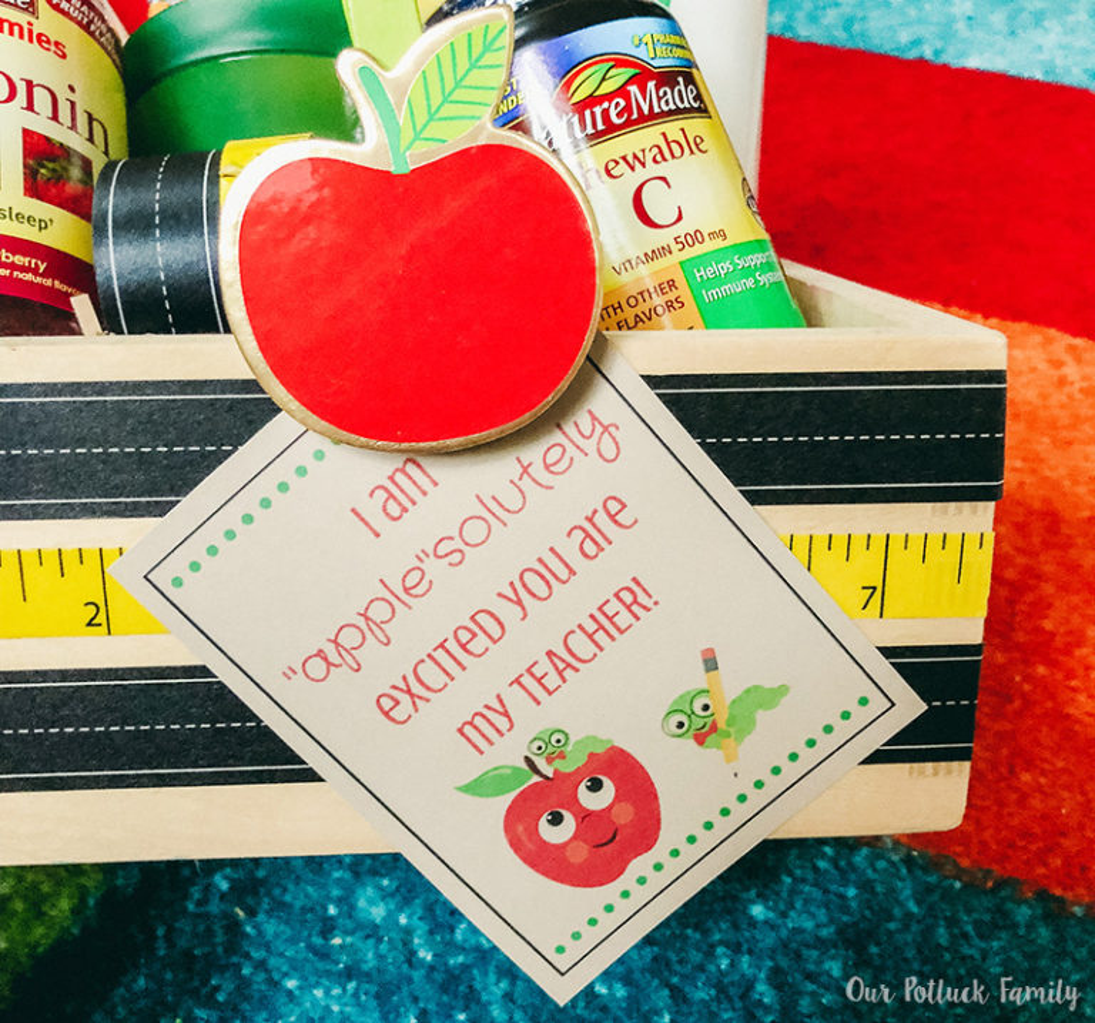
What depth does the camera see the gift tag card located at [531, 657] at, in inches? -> Roughly 11.9 inches.
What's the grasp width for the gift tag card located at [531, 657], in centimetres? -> Maybe 10.7 centimetres.
